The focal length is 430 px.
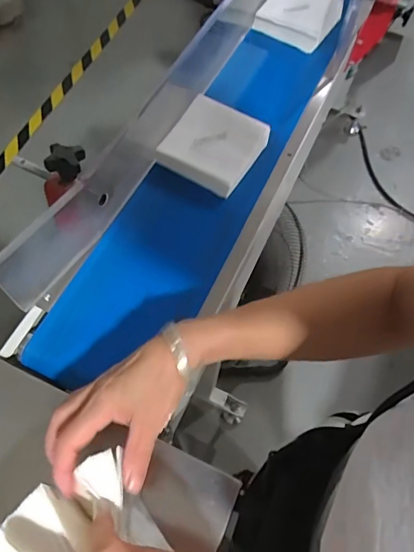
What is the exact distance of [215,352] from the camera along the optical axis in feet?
1.185

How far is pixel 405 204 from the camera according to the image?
171.5 centimetres

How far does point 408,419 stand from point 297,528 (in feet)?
0.819

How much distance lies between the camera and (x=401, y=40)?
6.124 ft

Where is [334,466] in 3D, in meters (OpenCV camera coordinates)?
(0.127, 0.189, 0.429)

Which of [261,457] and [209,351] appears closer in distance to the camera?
[209,351]

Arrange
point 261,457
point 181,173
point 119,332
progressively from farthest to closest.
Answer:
point 261,457, point 181,173, point 119,332

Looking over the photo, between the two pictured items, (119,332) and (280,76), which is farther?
(280,76)

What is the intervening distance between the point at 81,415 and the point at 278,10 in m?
0.716

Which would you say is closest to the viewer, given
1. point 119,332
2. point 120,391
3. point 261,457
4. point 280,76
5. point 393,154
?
point 120,391

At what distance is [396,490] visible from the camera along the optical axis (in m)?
0.231

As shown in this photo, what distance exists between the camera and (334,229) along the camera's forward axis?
1.542m

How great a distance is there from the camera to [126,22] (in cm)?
200.9

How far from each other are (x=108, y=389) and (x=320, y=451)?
0.770 ft

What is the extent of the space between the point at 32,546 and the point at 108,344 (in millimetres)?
237

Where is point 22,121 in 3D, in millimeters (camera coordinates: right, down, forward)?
(-896, -749, 2099)

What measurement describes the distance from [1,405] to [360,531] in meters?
0.527

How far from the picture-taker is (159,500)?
1.655 feet

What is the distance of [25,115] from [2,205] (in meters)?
0.739

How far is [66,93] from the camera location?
1833 millimetres

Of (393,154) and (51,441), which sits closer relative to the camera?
(51,441)

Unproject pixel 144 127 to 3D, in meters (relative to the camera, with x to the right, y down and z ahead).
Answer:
(-0.084, -0.201, 0.586)

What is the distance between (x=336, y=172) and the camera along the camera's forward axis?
1.675 meters
